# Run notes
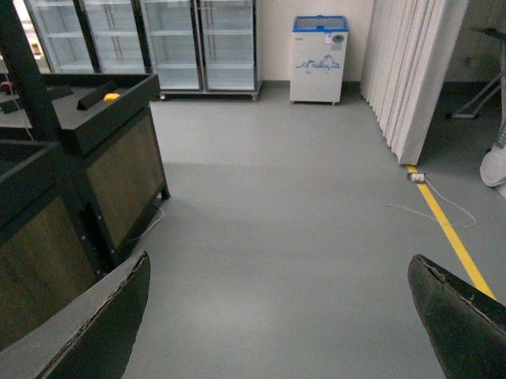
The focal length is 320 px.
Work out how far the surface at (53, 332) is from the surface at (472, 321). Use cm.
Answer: My estimate is 9.5 centimeters.
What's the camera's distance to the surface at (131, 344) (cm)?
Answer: I'd say 8.7 centimeters.
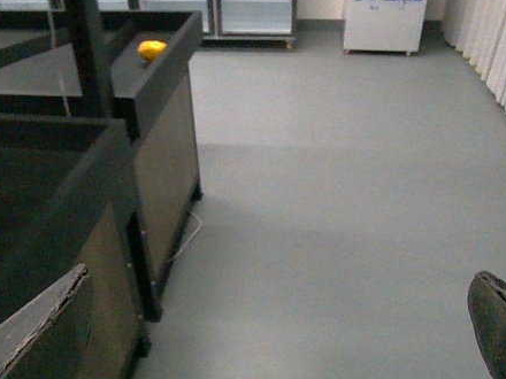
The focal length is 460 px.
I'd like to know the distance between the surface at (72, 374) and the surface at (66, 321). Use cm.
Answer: Approximately 1.3 centimeters.
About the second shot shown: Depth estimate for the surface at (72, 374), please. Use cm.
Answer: I'd estimate 8.9 centimeters.
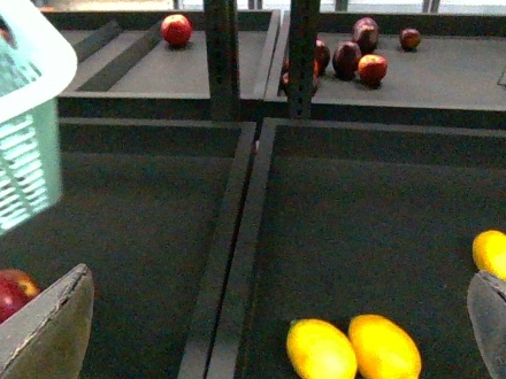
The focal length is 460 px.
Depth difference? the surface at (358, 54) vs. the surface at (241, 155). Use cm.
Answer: 40.5 centimeters, approximately.
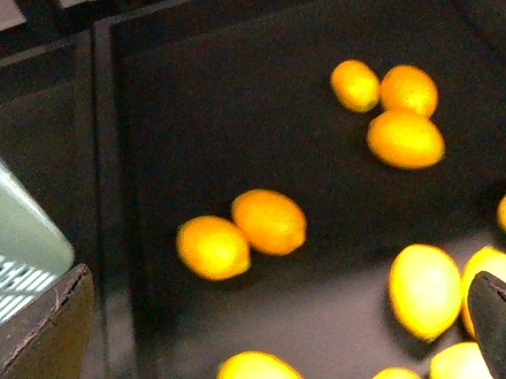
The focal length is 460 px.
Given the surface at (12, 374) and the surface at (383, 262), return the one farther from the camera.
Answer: It would be the surface at (383, 262).
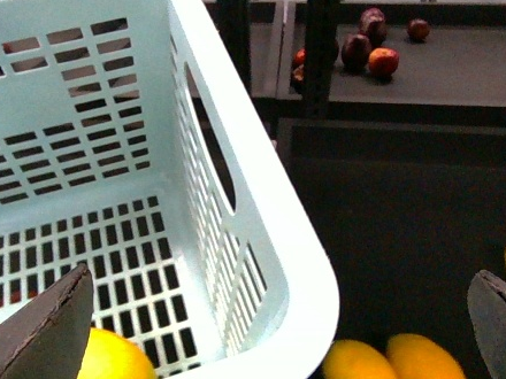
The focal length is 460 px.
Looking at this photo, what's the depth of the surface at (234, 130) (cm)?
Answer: I'd estimate 21.9 centimeters.
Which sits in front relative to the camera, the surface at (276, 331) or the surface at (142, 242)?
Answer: Closer: the surface at (276, 331)
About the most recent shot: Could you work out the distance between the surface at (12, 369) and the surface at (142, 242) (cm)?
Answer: About 31.9 centimeters.
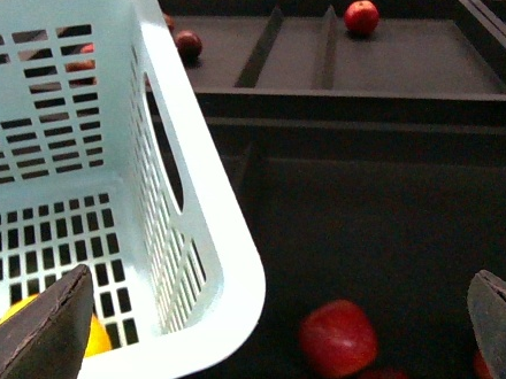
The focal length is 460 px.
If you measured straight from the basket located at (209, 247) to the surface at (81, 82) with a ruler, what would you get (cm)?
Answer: I get 22.8 centimeters.
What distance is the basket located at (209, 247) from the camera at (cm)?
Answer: The basket located at (209, 247) sits about 21.4 centimeters away.
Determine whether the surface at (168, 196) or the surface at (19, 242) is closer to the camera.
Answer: I'd say the surface at (168, 196).
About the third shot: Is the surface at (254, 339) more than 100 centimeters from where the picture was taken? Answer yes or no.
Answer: No
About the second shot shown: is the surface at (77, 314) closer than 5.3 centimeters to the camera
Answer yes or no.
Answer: No
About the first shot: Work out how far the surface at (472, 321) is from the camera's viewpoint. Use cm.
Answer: About 7.5 centimeters from the camera.
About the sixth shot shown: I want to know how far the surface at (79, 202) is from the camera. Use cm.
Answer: The surface at (79, 202) sits about 42.7 centimeters away.
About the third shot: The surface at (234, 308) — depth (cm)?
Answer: Roughly 53.6 centimeters from the viewpoint.
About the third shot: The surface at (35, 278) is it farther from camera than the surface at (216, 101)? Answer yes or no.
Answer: No
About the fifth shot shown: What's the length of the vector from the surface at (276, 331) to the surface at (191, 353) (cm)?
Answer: Roughly 19.8 centimeters.
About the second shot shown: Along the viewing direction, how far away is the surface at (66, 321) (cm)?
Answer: 8.5 centimeters from the camera.
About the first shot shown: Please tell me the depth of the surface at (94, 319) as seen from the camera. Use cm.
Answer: Looks like 7.0 centimeters.
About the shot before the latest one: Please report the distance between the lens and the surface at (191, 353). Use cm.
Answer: Roughly 33.5 centimeters.
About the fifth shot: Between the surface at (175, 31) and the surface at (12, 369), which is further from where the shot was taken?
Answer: The surface at (175, 31), I'd say.
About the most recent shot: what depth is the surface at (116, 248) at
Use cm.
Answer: The camera is 40.1 centimeters from the surface at (116, 248).
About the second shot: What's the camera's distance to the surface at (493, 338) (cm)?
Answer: It's 9.3 centimeters away.
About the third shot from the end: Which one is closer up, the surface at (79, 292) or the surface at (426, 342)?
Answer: The nearer one is the surface at (79, 292).
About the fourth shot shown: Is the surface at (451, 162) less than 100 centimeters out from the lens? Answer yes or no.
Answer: Yes
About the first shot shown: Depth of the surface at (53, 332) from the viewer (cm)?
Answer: Close to 6.5 centimeters.
